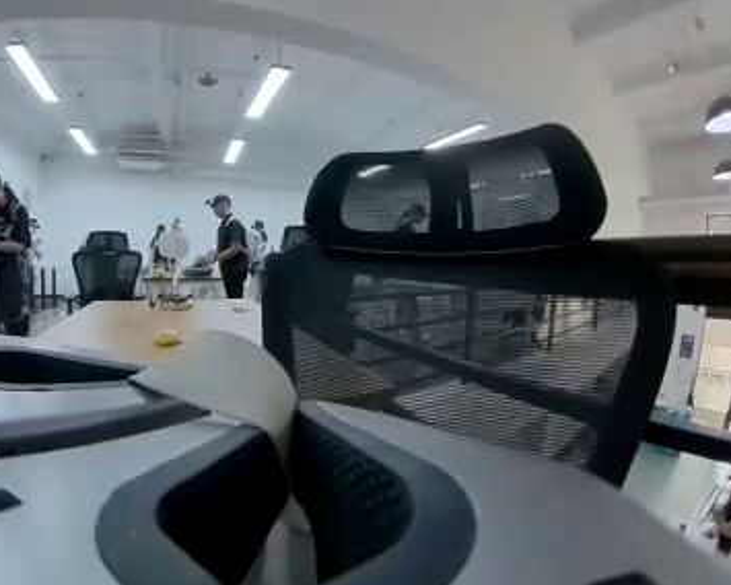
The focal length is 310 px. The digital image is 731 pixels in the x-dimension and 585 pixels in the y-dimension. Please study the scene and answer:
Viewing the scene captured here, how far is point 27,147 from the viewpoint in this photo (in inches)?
107.93

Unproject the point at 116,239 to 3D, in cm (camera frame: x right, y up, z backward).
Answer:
(-177.9, 34.6, -176.1)

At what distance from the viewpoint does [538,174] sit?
33.9 centimetres

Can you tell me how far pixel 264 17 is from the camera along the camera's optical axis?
1088mm

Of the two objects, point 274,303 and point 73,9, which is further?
point 73,9

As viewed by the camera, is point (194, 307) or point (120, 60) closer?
point (194, 307)

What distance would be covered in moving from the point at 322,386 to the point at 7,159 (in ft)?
18.98

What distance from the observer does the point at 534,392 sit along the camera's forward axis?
360mm

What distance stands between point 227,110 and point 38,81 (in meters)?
2.60

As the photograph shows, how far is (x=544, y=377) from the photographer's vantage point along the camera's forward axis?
354 mm

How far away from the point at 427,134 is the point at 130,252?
4.75 metres

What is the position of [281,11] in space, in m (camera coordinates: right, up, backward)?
(-0.333, 1.322, -1.084)

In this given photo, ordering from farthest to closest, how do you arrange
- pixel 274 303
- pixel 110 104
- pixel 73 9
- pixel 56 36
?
pixel 110 104 → pixel 56 36 → pixel 73 9 → pixel 274 303

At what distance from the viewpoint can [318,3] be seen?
117.9 centimetres

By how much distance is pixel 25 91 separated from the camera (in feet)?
6.18

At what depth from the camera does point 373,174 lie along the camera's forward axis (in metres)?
0.43

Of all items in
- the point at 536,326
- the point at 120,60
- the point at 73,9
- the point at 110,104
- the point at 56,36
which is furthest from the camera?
the point at 110,104

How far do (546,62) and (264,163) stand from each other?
4420 mm

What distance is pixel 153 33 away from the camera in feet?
6.65

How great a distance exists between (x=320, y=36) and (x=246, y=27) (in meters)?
0.39

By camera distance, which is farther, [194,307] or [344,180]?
[194,307]

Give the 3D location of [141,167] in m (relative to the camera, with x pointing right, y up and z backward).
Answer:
(-3.548, 1.977, -3.884)

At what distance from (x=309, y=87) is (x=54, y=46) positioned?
10.572ft
